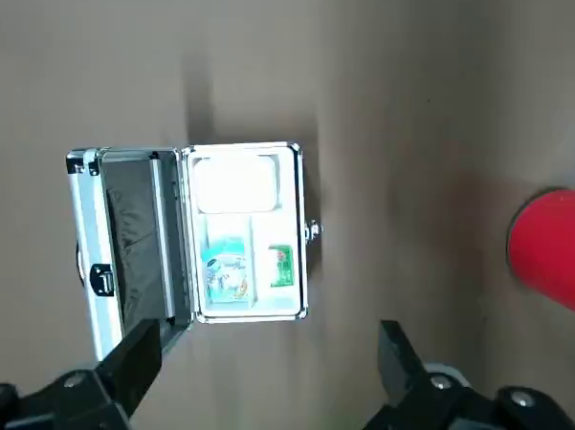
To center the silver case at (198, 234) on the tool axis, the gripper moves 13.1 cm left and 3.7 cm down.
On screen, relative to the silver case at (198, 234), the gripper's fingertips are lower.
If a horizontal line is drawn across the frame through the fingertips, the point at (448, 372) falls below it.
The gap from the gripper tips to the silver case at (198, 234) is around 39.3 cm.
